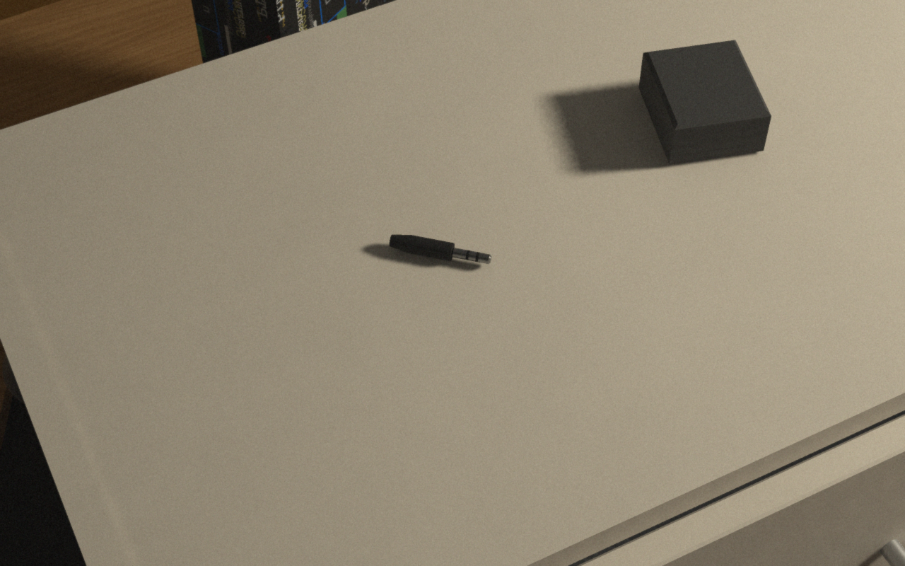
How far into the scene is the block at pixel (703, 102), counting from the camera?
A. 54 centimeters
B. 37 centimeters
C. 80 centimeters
A
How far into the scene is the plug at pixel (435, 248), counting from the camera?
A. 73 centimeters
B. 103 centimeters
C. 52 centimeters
C
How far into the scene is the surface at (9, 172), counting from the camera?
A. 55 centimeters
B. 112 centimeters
A
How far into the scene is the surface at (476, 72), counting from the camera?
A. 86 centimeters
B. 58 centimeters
B
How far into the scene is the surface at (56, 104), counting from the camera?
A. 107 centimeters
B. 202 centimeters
A
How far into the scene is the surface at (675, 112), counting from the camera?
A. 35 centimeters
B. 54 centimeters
B
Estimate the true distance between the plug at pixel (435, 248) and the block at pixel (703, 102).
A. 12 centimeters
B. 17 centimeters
A
